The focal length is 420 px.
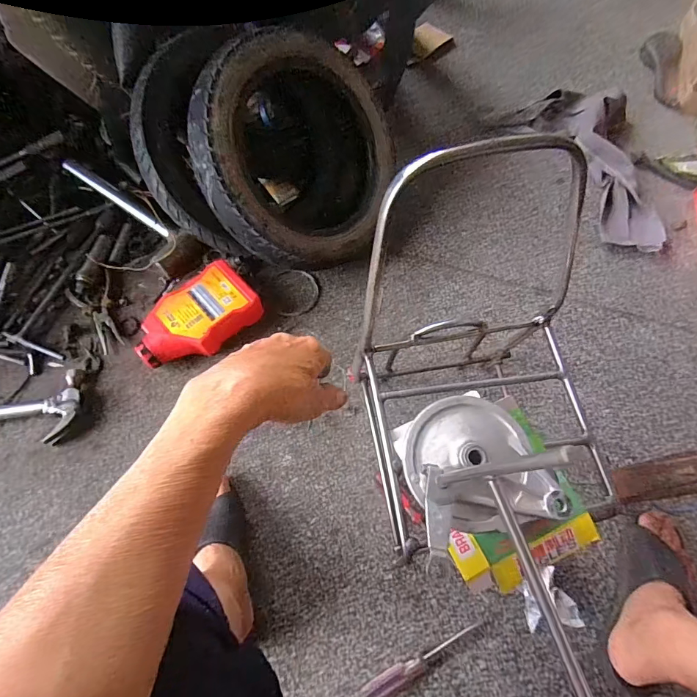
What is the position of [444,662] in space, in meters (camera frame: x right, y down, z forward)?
(0.131, 0.426, 0.566)

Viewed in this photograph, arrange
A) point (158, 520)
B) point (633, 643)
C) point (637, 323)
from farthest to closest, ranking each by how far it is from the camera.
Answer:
point (637, 323)
point (633, 643)
point (158, 520)

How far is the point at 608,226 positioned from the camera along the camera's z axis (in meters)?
0.892

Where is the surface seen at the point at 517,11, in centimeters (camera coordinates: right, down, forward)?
(49.5, -98.7, 121.8)

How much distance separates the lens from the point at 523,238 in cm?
86.7

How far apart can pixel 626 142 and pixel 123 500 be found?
124.6 cm

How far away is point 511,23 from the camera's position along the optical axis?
118.5 centimetres

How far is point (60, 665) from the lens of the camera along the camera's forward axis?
153mm

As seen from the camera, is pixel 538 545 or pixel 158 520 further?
pixel 538 545

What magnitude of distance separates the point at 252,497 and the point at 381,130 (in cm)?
69.6

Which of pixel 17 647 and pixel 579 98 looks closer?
pixel 17 647

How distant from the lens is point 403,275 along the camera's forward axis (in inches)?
32.23

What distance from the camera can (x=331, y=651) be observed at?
0.571 meters

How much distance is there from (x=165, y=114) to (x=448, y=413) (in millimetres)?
628

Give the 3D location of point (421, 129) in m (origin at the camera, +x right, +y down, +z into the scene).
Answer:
(0.183, -0.548, 1.040)

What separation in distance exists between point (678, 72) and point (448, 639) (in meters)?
1.450

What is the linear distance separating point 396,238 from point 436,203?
132 millimetres

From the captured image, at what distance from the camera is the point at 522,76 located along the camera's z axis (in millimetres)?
1107

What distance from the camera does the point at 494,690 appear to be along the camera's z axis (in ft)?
1.818

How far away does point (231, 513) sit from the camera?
0.635 meters

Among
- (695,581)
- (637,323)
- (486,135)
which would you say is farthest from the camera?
(486,135)

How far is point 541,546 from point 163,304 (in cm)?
65.8
